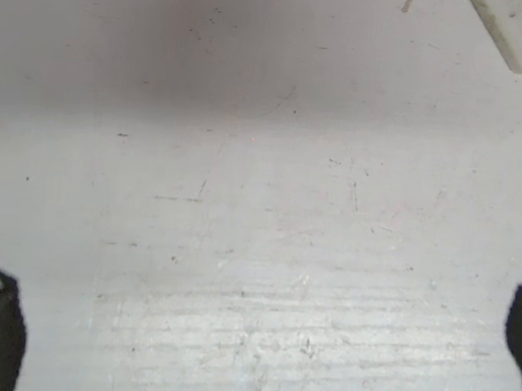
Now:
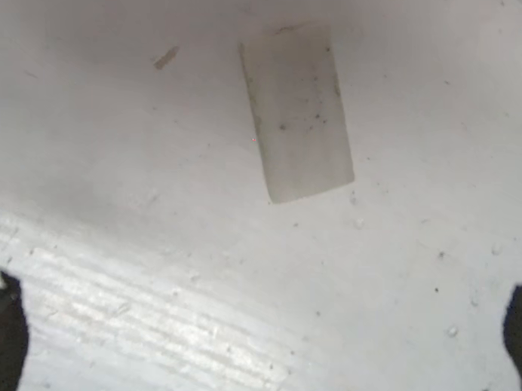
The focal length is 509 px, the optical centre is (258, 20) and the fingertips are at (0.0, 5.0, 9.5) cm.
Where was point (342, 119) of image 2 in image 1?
out of view
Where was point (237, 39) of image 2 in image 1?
out of view
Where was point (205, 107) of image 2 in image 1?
[446, 26]
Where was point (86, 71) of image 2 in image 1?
[358, 32]
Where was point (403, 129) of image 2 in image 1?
out of view
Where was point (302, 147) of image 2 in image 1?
out of view
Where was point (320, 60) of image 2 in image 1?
out of view
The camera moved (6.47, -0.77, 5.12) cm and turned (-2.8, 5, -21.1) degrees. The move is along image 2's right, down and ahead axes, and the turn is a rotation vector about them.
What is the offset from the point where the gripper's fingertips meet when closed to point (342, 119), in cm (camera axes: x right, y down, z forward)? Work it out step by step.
Match in image 1: out of view, so can't triangulate
Depth ≈ 14.2 cm
Right of the camera ≈ 2.4 cm
Down from the camera ≈ 2.6 cm
Offset = (right, down, depth) - fingertips = (2.4, 2.6, 14.2) - (0.0, 5.0, 9.5) = (2.4, -2.4, 4.7) cm
Is that point where the fingertips would close? no
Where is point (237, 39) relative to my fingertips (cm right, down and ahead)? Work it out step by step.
Match in image 1: out of view, so can't triangulate
Depth ≈ 14.5 cm
Right of the camera = (x - centre x) * depth / focal length = (237 - 258) * 14.5 / 509 = -0.6 cm
Down from the camera = (y - centre y) * depth / focal length = (39 - 20) * 14.5 / 509 = 0.5 cm
Offset = (right, down, depth) - fingertips = (-0.6, 0.5, 14.5) - (0.0, 5.0, 9.5) = (-0.6, -4.5, 5.0) cm
Is that point where the fingertips would close? no
